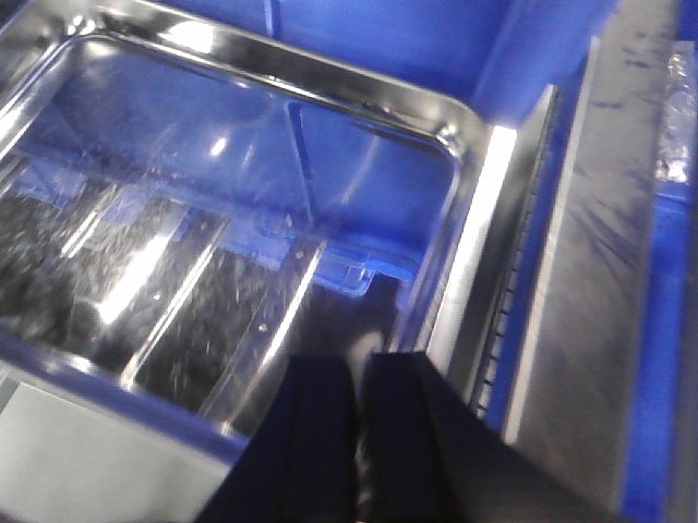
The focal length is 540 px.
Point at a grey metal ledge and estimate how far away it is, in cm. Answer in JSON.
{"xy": [578, 283], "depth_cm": 22.1}
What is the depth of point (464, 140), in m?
0.279
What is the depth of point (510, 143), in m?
0.274
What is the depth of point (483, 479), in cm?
7.1
